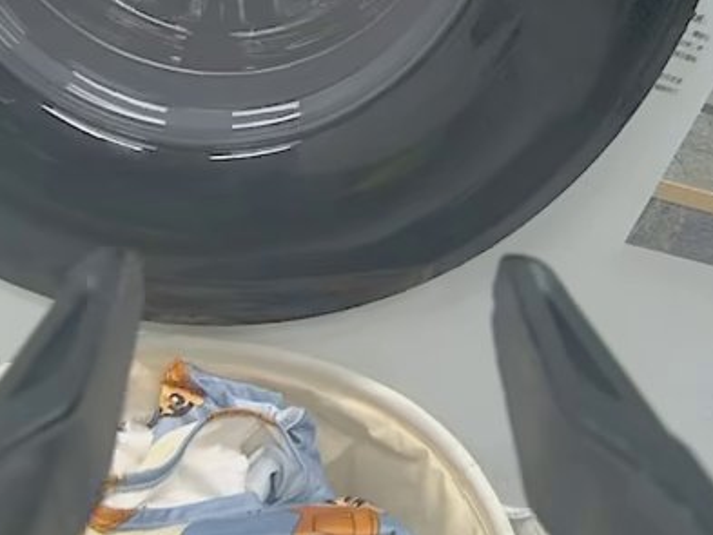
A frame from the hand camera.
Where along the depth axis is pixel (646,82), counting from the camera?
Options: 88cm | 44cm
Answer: 44cm
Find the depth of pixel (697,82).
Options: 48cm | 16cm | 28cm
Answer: 48cm
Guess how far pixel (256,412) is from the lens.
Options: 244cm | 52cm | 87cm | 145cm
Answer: 52cm
